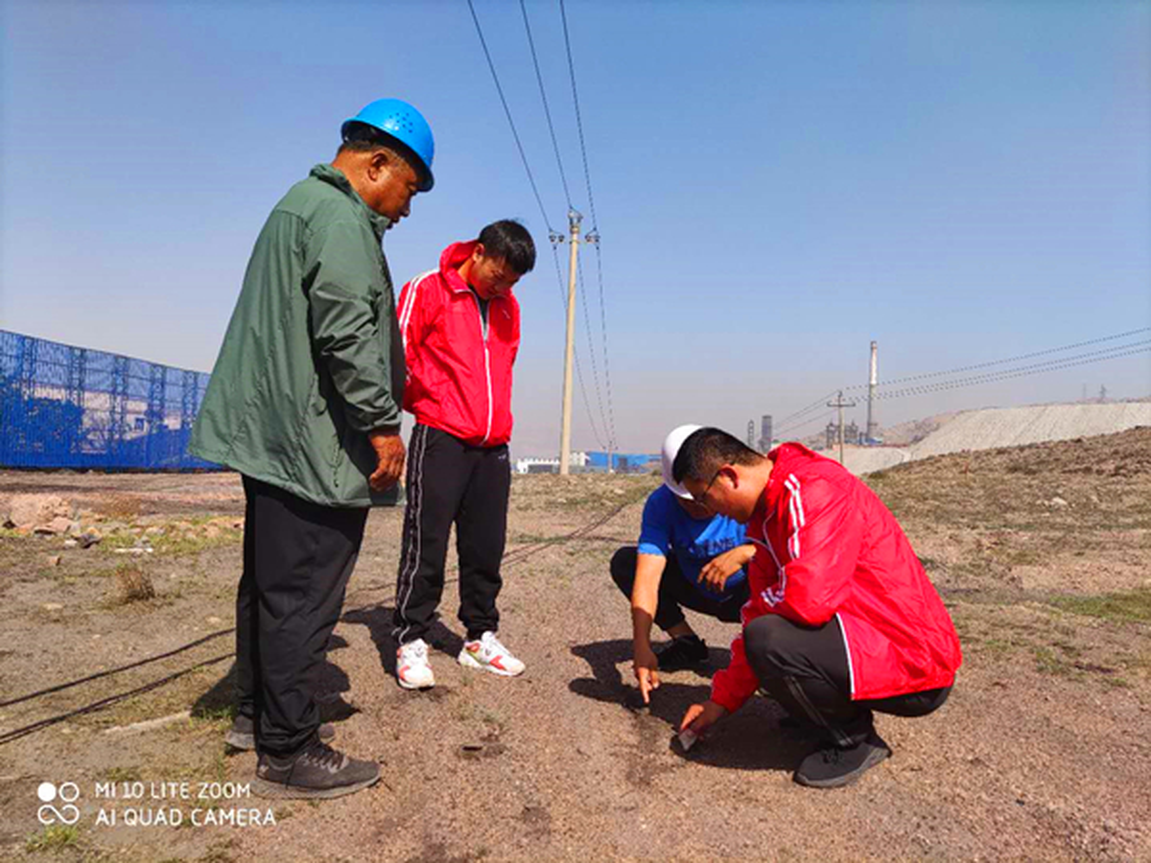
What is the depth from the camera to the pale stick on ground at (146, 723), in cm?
278.9
